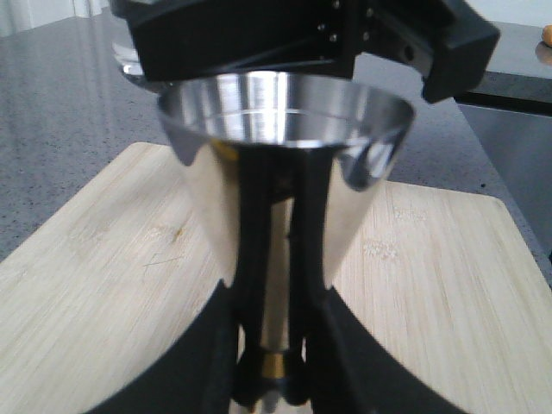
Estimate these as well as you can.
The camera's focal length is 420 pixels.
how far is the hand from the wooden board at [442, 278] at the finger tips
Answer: About 145 mm.
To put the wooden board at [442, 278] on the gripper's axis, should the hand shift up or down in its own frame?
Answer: Down.
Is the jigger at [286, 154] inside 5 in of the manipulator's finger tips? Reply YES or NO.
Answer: YES
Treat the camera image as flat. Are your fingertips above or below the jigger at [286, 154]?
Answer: Below.
